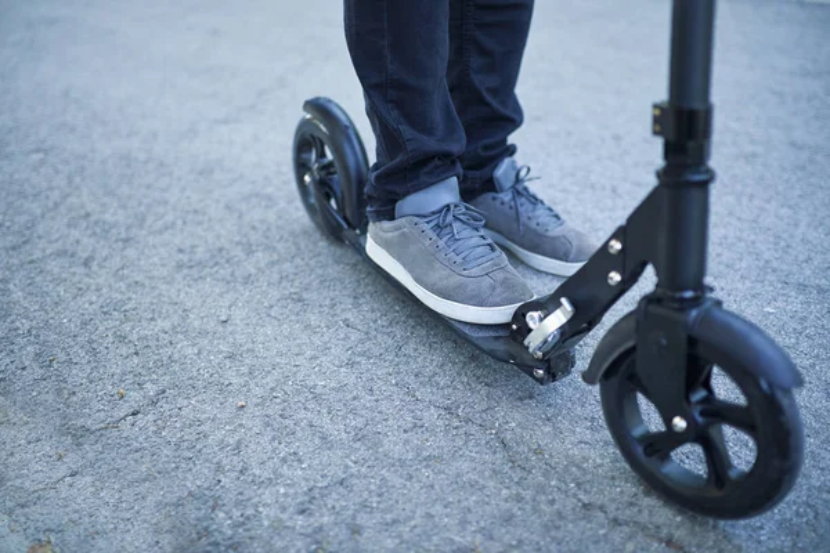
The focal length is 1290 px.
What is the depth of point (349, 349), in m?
1.600
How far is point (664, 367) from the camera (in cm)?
125.2
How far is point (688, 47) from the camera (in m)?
1.177
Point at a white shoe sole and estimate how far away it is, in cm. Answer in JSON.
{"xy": [437, 300], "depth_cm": 155.4}
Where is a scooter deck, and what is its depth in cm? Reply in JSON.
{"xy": [482, 332], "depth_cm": 151.4}
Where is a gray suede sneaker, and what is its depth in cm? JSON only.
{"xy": [447, 257], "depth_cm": 155.6}
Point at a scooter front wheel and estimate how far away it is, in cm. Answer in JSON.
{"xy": [714, 436], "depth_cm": 126.2}
